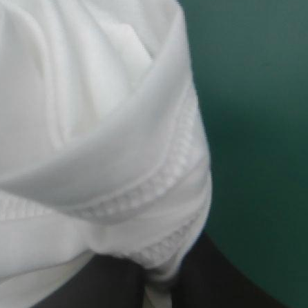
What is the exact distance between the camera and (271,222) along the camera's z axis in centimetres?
16.9

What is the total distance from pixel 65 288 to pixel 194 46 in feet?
0.34

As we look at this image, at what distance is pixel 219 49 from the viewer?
0.14 meters

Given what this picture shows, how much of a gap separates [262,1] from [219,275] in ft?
0.34

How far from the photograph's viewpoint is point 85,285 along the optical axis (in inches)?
2.84

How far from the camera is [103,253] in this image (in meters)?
0.09

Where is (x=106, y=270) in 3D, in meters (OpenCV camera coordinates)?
(-0.011, 0.026, 0.079)

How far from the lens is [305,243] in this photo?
0.568 feet

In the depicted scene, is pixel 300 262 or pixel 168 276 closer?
pixel 168 276

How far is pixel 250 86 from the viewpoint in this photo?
5.64 inches

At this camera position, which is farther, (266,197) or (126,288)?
(266,197)

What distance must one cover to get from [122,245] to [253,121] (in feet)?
0.29

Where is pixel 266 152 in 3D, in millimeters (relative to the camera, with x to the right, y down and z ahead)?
(51, -1, 155)

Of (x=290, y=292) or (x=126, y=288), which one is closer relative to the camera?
(x=126, y=288)

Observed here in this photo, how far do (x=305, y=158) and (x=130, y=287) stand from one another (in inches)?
4.52

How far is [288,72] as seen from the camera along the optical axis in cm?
14.1

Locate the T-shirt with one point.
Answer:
(73, 127)

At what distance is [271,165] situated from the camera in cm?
15.7
